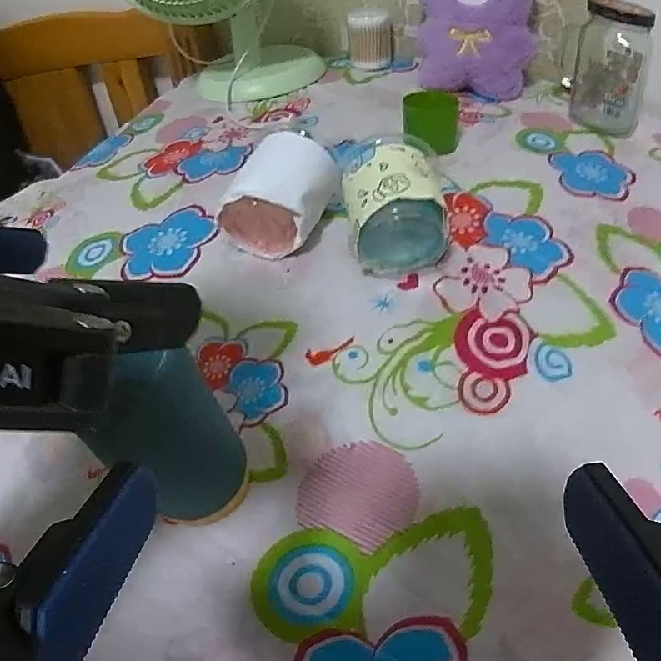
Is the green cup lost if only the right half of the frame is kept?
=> no
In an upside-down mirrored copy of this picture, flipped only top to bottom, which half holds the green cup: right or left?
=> right
